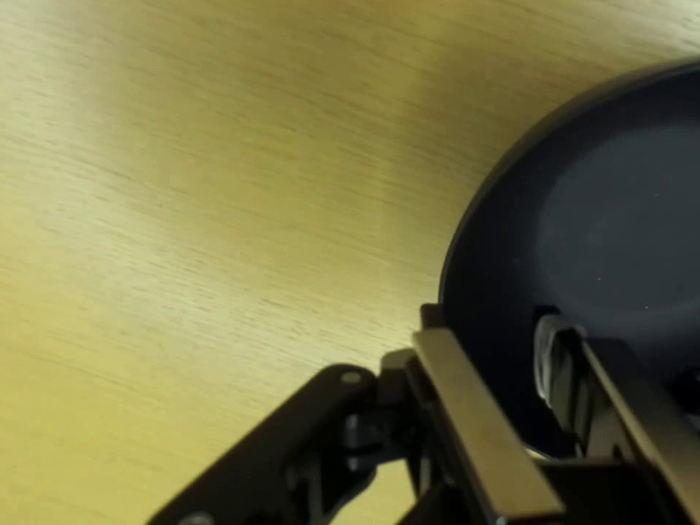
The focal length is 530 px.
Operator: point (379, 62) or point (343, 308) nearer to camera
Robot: point (379, 62)
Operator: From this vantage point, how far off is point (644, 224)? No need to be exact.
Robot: 206mm
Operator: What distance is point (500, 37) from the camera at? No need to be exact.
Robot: 207mm
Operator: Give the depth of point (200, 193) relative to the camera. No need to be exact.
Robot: 264mm
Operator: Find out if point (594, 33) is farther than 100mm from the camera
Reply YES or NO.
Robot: YES
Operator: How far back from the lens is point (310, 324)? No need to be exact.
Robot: 286mm
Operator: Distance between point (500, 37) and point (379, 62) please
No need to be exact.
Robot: 49mm
